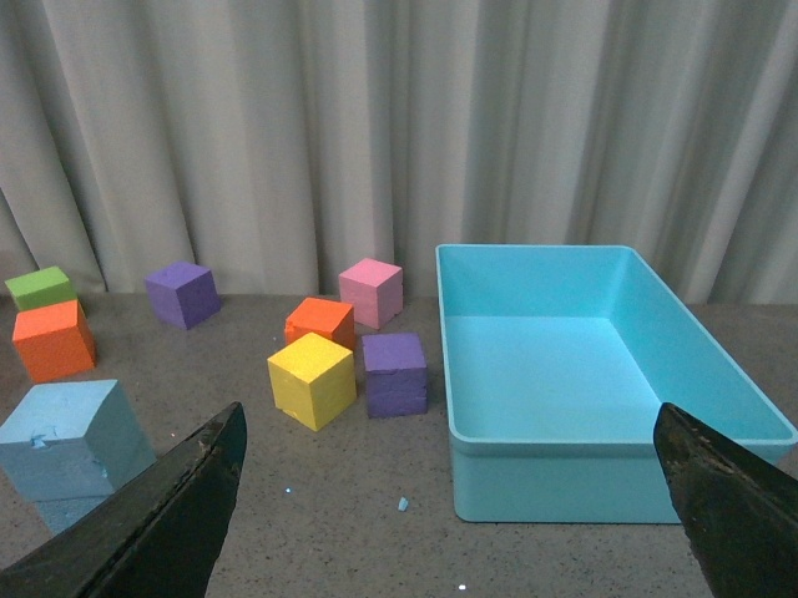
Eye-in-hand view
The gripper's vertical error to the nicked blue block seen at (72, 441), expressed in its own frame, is 0.16m down.
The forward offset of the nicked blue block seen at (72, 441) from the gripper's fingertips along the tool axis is 0.15m.
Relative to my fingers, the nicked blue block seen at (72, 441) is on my left.
